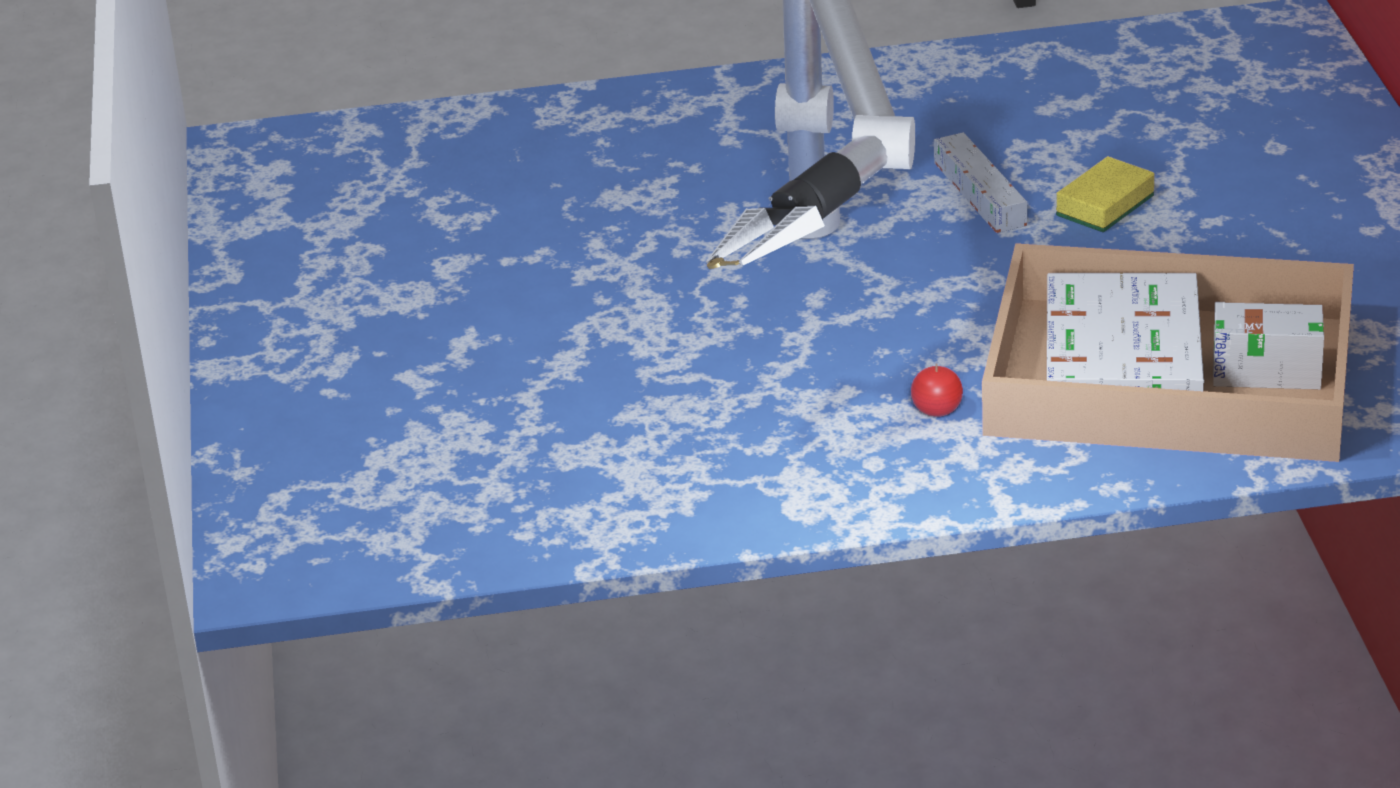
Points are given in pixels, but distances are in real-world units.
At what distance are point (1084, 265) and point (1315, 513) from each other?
120.0cm

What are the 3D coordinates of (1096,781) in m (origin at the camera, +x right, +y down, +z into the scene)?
(0.557, 0.544, 4.467)

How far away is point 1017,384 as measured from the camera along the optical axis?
358.0cm

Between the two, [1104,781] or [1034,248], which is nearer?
[1034,248]

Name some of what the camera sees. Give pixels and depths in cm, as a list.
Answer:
- sponge (1105, 194): 399.1 cm

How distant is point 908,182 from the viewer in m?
4.110

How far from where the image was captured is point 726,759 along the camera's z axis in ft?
14.927

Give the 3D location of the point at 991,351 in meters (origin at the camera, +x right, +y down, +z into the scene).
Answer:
(0.333, -0.049, 3.636)

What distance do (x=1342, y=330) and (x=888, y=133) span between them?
0.570m

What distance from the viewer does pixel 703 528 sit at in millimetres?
3511

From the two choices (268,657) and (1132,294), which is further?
(268,657)

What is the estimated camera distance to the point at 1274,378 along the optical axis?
366.2 cm

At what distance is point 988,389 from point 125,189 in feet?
3.269

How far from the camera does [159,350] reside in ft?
11.231

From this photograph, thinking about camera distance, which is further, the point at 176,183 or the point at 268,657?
the point at 268,657

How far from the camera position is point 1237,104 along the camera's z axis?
4.232m

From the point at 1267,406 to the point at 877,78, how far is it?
0.579 metres

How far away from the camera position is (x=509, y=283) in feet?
12.988
